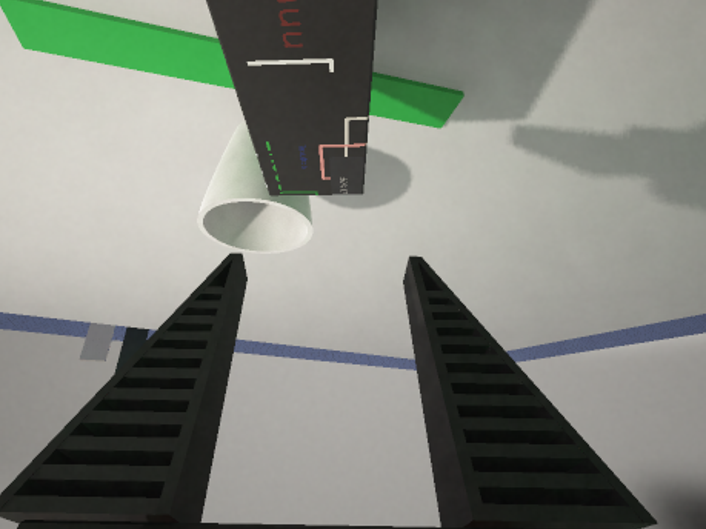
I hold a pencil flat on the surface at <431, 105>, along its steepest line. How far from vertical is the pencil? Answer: 90°.
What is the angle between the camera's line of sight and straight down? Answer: 67°.
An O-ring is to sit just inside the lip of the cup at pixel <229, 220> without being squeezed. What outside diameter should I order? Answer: 63 millimeters.
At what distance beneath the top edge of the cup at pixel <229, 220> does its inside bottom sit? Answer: 64 millimeters.
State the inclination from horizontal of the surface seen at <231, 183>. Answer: 82°.
